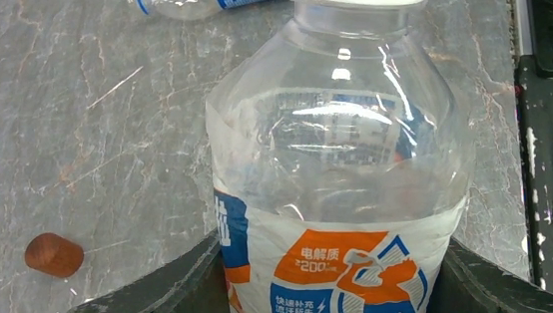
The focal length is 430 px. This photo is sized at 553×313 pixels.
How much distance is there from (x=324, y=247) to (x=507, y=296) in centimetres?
3.6

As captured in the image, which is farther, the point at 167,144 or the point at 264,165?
the point at 167,144

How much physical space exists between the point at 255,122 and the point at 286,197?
17 mm

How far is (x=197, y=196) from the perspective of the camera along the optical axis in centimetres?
37.7

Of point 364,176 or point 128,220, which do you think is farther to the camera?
point 128,220

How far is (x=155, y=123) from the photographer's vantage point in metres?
0.432

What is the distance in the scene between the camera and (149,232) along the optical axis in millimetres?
372

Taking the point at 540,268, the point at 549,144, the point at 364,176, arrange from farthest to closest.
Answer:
1. the point at 549,144
2. the point at 540,268
3. the point at 364,176

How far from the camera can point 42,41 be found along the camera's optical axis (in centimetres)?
54.1

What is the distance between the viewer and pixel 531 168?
1.009 feet

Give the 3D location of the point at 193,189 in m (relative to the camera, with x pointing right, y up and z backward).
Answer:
(-0.069, -0.029, -0.382)

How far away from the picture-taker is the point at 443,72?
375 millimetres

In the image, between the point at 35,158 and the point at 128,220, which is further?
the point at 35,158

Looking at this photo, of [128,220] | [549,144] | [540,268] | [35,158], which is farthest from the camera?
[35,158]

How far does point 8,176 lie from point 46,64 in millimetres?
142

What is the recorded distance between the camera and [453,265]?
93 mm

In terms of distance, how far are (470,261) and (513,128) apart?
282 mm

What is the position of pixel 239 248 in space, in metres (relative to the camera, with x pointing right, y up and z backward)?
(-0.008, -0.021, -0.098)

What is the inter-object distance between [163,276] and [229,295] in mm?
24

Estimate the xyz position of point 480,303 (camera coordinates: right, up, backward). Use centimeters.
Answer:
(3.7, -2.7, -7.3)

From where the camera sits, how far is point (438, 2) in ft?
1.369

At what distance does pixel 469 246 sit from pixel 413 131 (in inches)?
9.67

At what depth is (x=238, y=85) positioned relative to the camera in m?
0.096
